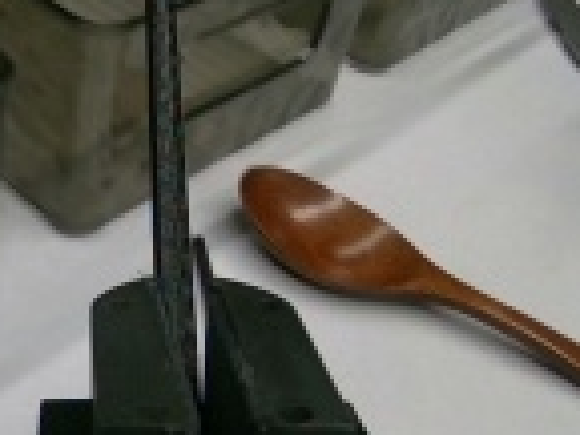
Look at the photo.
Which lies at a shorter distance from the camera: the spot at [26, 332] or the spot at [263, 74]?
[1] the spot at [263, 74] [2] the spot at [26, 332]
Answer: 2
Say whether the spot at [376, 207] is located less than 19 cm from the camera that shot this.
[1] No [2] Yes
Answer: 1
If you stretched a string from the spot at [263, 74] straight to the spot at [368, 412], how long would it be?
[1] 6.5 cm [2] 1.6 cm [3] 3.3 cm [4] 13.1 cm
Answer: 4
State how much farther from the camera the spot at [557, 227] is than the spot at [147, 179].
[1] 5.5 cm [2] 12.0 cm
Answer: 1
Checking: how far is the spot at [62, 308] from my camera right now?
[1] 25.8 cm [2] 16.2 cm
Answer: 1
From the camera, how far is the spot at [368, 412]?
[1] 45.4 cm [2] 25.9 cm
Answer: 2
